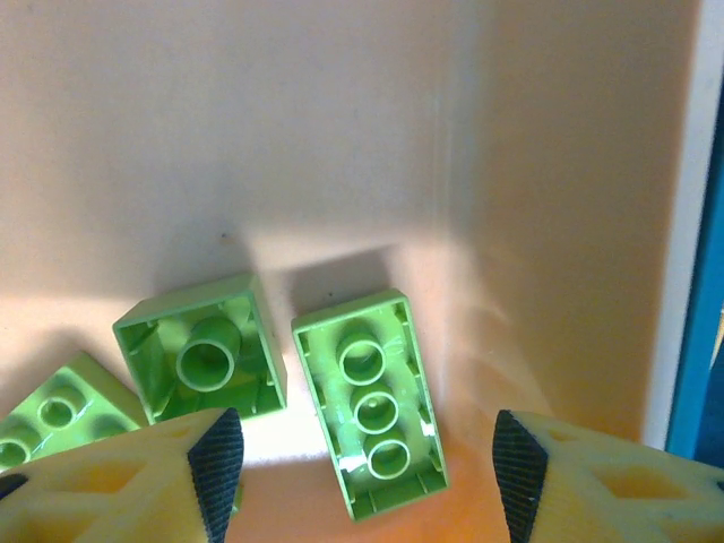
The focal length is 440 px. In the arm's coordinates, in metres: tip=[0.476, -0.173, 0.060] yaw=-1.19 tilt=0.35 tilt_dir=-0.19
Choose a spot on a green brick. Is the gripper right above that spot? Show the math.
Green brick: pixel (358, 350)
Spot straight below the gripper: (349, 379)
Gap right in the image ~ 0.003 m
Gap up in the image ~ 0.006 m
Image right, in the arm's axes = (cos(yaw), sin(yaw)) = (cos(-1.19), sin(-1.19)) = (0.372, -0.928)
Image up, in the arm's axes = (-sin(yaw), cos(yaw)) = (0.928, 0.372)
Move = gap right * image right + gap up * image up = 0.003 * (0.372, -0.928) + 0.006 * (0.928, 0.372) = (0.007, -0.001) m
New position = tip + move = (0.476, -0.173) + (0.007, -0.001) = (0.483, -0.174) m
Distance to move = sqrt(0.007**2 + (-0.001)**2) = 0.007 m
Lined up (within 0.02 m)? 0.007 < 0.02, so yes
